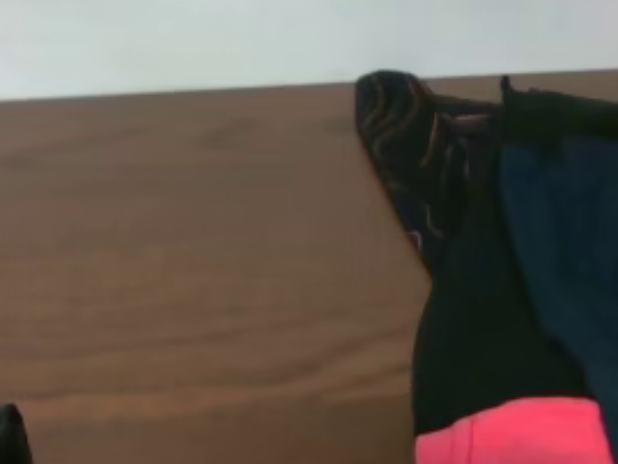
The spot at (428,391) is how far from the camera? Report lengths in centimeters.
That's 30.7cm.

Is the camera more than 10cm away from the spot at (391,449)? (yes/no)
Yes

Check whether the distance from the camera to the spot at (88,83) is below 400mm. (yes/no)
No

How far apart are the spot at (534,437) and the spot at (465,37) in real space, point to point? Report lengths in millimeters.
Roughly 420mm in a straight line.

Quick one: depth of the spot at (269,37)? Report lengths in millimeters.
Somewhere near 589mm.

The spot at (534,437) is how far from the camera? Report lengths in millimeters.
Its depth is about 252mm.

